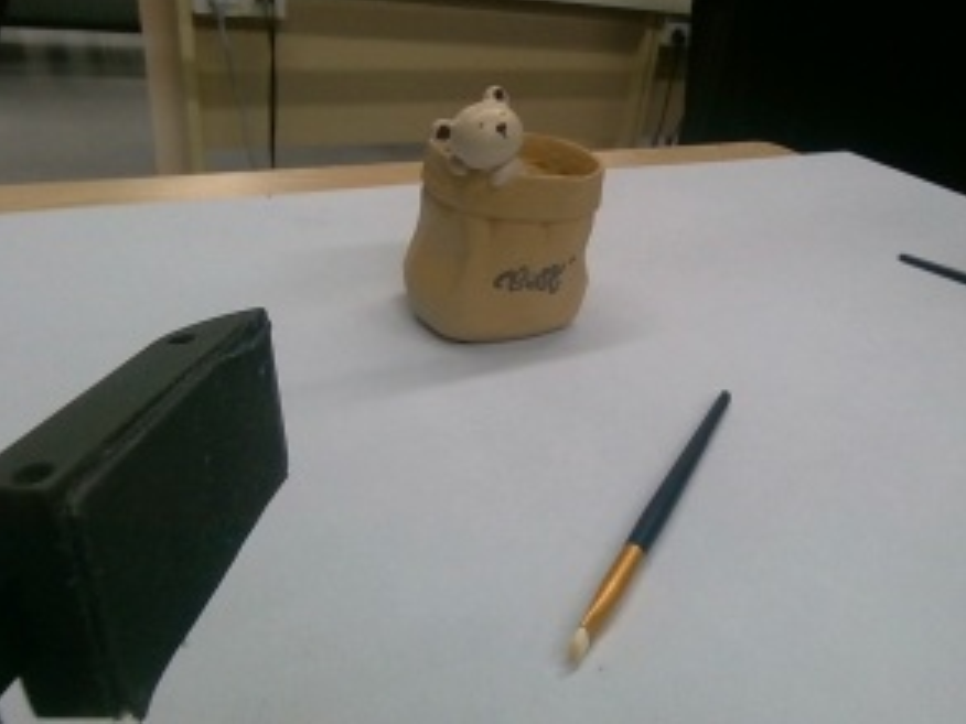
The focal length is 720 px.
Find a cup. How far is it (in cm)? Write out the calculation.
Location: (504, 236)
Edges: (482, 342), (523, 131)
Size in pixels = √((523 − 482)² + (342 − 131)²) = 215 px
Physical size ≈ 9.1 cm
Depth = focal length × physical size / size in pixels = 720 × 9.1 / 215 = 30.5 cm
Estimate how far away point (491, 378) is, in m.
0.29
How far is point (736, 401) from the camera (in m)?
0.31
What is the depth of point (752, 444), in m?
0.28
